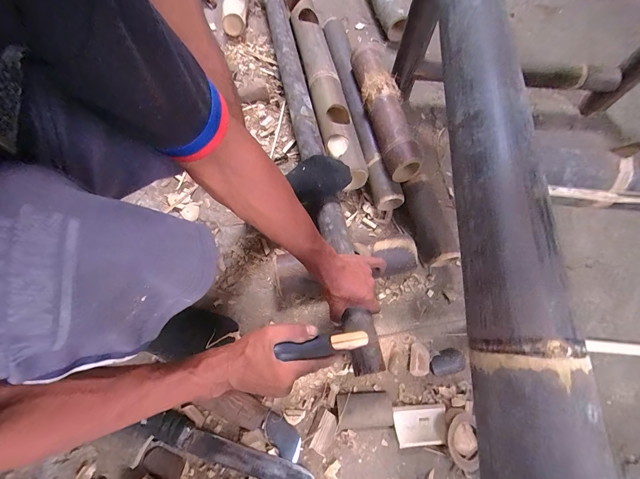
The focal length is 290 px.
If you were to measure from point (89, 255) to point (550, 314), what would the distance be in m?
0.297

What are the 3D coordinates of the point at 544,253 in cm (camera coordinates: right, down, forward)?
(16.9, 1.1, 22.1)

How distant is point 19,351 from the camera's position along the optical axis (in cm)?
16.0

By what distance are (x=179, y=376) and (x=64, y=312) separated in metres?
0.207

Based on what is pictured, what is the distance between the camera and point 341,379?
53.5cm

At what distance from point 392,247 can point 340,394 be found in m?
0.287

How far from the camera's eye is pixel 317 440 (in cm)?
49.9

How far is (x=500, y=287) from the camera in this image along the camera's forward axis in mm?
227

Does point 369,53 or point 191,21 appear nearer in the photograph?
point 191,21

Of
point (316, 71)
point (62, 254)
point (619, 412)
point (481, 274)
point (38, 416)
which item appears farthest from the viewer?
point (316, 71)

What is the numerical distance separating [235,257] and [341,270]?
0.267 metres

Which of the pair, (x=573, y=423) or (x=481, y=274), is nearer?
(x=573, y=423)

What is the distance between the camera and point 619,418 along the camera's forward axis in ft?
1.740

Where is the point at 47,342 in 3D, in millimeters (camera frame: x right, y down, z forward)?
(-156, 59, 167)

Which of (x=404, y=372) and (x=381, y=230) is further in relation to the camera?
(x=381, y=230)

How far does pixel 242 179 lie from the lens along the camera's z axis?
343 millimetres

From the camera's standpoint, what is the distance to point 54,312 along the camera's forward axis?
15.9 cm

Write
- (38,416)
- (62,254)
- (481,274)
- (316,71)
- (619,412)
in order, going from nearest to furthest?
(62,254)
(481,274)
(38,416)
(619,412)
(316,71)

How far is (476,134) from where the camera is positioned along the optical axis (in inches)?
11.00

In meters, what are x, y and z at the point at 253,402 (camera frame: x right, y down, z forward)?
(-0.113, 0.279, 0.500)

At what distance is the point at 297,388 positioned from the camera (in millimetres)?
530

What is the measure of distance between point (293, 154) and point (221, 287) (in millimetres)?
358

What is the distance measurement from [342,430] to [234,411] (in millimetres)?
188
